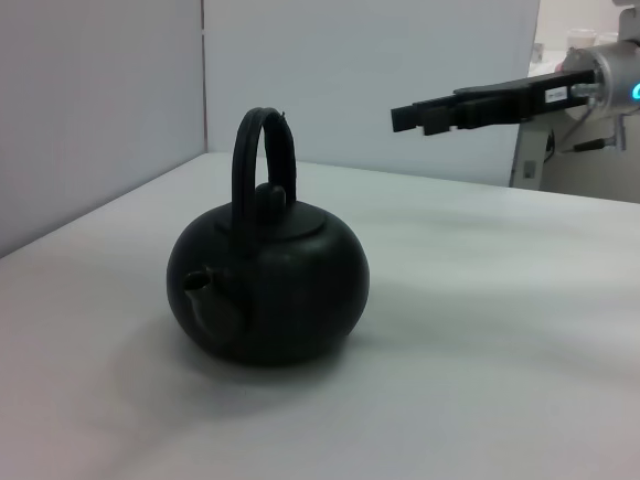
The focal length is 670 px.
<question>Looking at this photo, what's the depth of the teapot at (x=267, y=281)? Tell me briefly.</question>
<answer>I'd say 39.0 centimetres.</answer>
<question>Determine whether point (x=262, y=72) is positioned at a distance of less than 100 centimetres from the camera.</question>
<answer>Yes</answer>
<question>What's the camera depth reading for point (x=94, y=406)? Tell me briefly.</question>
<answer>38.6 centimetres or so.</answer>
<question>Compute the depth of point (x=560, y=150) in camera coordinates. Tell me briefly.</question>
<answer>Roughly 184.4 centimetres from the viewpoint.</answer>
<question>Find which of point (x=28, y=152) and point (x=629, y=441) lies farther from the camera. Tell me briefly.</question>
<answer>That would be point (x=28, y=152).</answer>
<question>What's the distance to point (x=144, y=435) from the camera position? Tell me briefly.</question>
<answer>Estimated at 36.4 centimetres.</answer>
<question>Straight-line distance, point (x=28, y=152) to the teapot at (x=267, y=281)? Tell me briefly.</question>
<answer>Roughly 30.8 centimetres.</answer>
